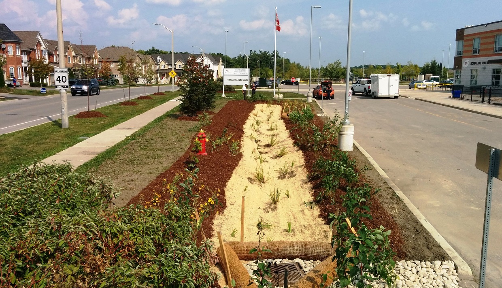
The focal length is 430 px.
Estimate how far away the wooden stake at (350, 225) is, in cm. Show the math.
Edges: (345, 217), (355, 236)
True size ≈ 29.7 cm
Size in the image = sqrt((355 - 345)^2 + (236 - 217)^2) = 21 px
Distance from the camera = focal length * true size / size in the image = 430 * 29.7 / 21 = 608.1 cm
